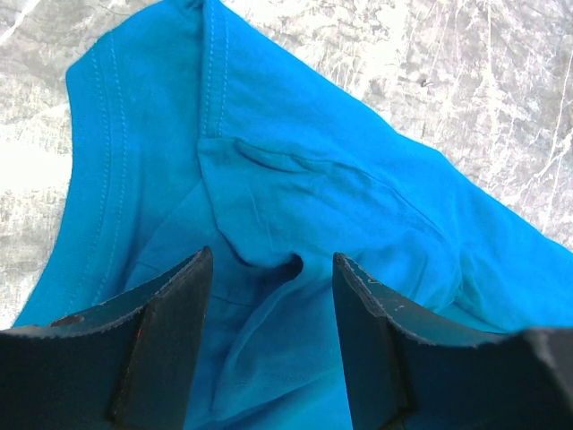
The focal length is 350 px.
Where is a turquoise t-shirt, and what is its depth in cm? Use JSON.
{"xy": [213, 142], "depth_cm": 16.8}
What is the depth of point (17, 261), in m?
0.138
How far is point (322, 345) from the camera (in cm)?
18.3
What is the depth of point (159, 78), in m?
0.158
